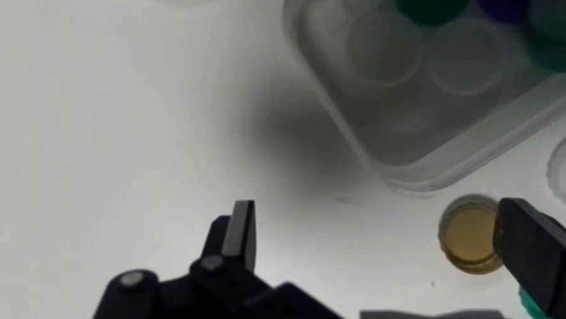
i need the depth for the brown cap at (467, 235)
Looking through the camera, the brown cap at (467, 235) is about 24.8 cm away.
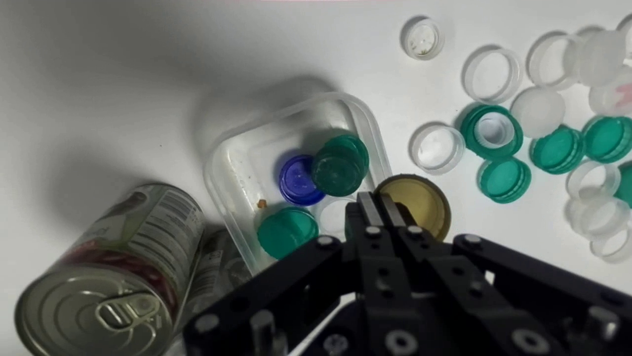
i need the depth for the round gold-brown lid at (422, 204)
Looking through the camera, the round gold-brown lid at (422, 204) is about 17.4 cm away.
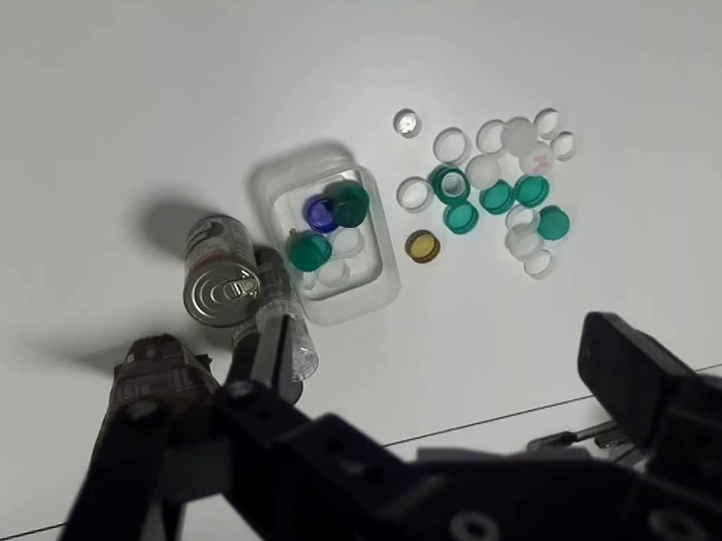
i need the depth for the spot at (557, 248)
Looking through the camera, the spot at (557, 248) is about 71.8 cm away.
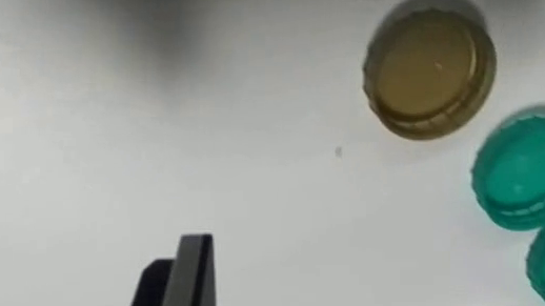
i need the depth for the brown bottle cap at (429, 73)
Looking through the camera, the brown bottle cap at (429, 73) is about 22.4 cm away.
